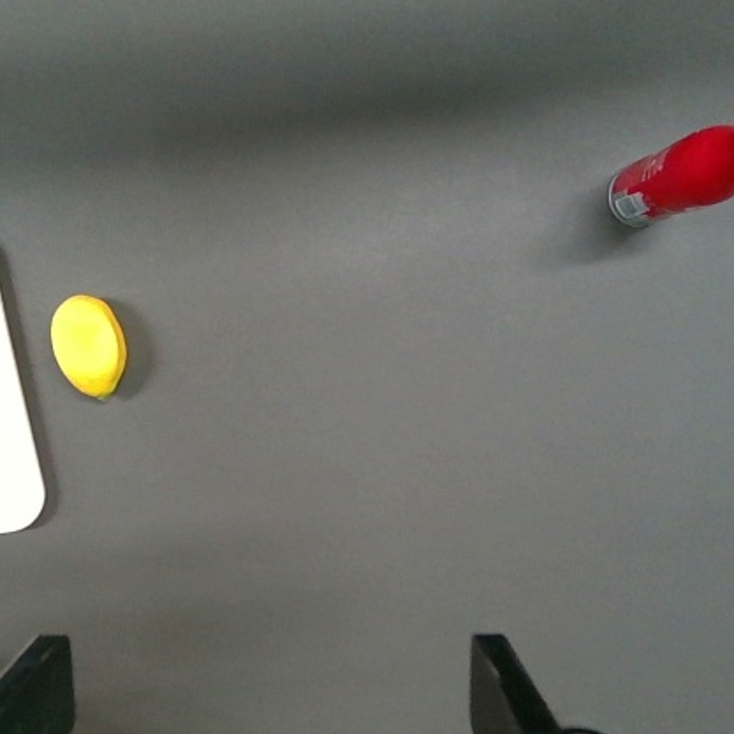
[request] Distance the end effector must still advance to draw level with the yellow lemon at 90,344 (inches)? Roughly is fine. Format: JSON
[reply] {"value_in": 16}
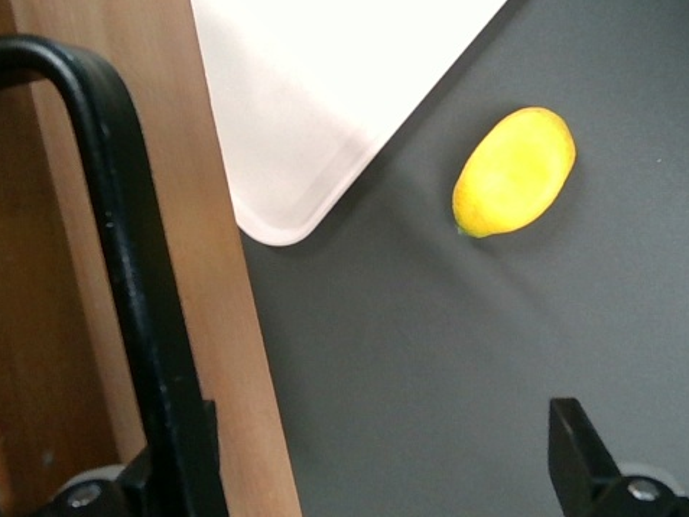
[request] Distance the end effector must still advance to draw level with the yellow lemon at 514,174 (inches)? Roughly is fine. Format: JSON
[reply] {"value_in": 7}
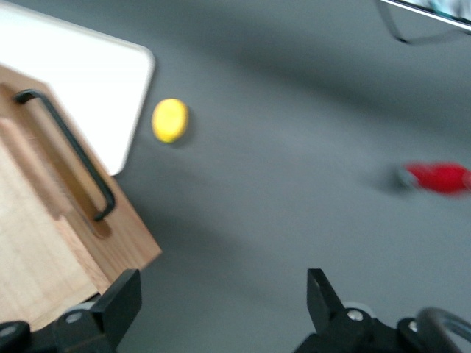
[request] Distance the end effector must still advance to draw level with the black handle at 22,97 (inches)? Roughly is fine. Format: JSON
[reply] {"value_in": 7}
